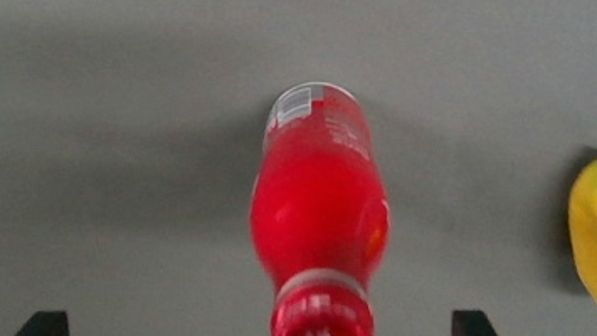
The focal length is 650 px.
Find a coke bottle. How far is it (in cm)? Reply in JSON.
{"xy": [322, 214], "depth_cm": 20.3}
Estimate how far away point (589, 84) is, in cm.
33.0
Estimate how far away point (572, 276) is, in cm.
36.0
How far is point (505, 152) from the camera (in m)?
0.34
